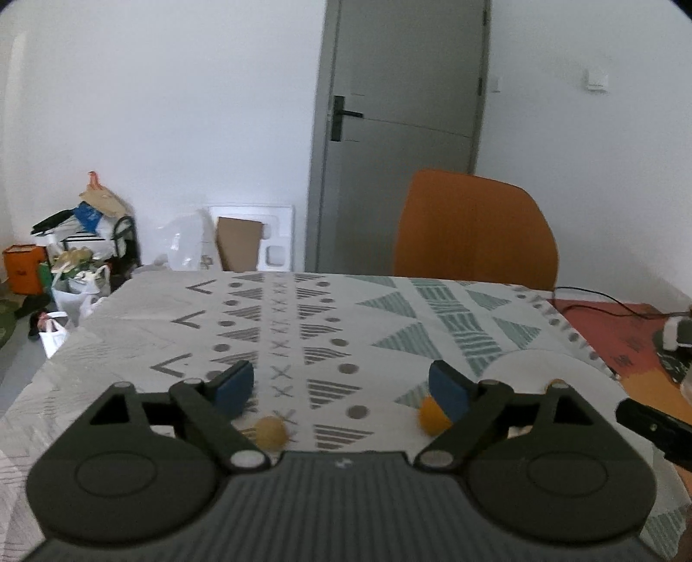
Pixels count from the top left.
Is distance camera to the orange fruit at (433,416) smaller than 0.5ft? no
Q: distance between the orange fruit at (433,416) and the patterned cloth at (329,311)? 0.7ft
How far does the patterned cloth at (329,311) lie from the point of view of this shot? 1.3ft
Depth to pixel (459,300), please. 1.5ft
How far into the scene is the small tan fruit at (270,431), counting from the camera? 0.7ft
Which object lies further away from the lens, pixel (484,171) or pixel (270,26)? pixel (484,171)
